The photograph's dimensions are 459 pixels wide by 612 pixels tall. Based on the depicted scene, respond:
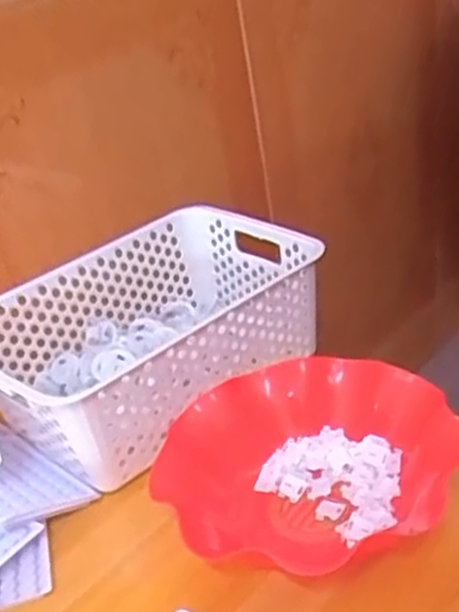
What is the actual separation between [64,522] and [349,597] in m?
0.253

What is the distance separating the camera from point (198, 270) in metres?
0.884

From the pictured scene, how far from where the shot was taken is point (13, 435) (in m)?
0.717

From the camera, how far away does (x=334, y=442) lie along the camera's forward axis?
62.4 centimetres

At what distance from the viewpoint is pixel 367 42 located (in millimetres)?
1320

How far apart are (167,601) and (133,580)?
3.5cm

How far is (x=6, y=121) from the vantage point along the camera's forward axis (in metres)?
0.787

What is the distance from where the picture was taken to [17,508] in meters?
0.599

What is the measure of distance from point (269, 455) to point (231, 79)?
0.562 meters

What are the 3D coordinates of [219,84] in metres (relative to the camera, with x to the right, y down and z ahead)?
(-0.007, -0.266, 1.028)

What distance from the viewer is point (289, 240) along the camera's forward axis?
0.764 m

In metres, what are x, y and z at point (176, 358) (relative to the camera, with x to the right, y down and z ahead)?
(-0.043, 0.047, 0.644)

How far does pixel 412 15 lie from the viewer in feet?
4.054

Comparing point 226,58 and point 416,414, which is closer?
point 416,414

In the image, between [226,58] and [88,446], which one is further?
[226,58]

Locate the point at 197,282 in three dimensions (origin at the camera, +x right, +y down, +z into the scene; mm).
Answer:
(-33, -21, 890)

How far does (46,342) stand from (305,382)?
0.277m

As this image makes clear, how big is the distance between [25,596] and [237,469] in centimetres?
19.0

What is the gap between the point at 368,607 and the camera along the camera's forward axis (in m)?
0.484

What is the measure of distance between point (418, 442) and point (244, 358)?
0.203m
